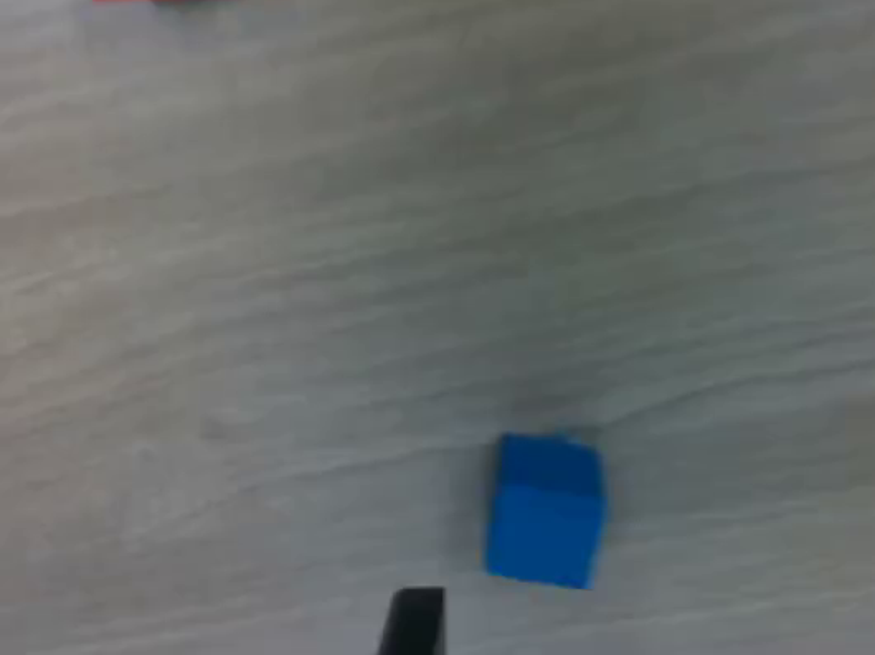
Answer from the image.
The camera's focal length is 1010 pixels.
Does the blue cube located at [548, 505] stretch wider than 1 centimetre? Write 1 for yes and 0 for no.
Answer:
1
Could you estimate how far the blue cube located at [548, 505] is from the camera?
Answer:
23.3 centimetres
